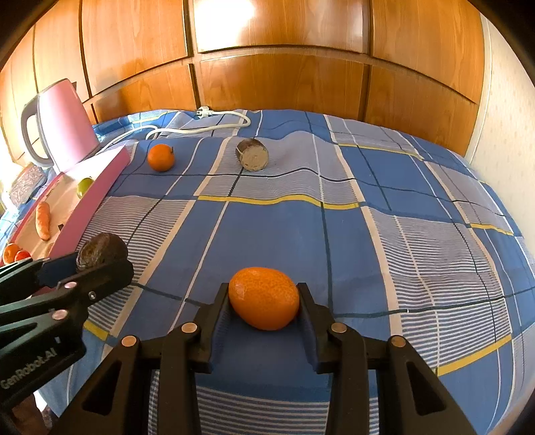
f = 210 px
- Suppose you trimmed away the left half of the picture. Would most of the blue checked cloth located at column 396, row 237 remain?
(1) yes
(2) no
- (1)
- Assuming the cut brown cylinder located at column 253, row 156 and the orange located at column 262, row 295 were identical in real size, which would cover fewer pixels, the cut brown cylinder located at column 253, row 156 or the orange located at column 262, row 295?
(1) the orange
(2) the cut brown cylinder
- (2)
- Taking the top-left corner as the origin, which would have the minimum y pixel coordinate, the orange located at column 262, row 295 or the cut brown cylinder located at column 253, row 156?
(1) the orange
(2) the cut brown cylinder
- (2)
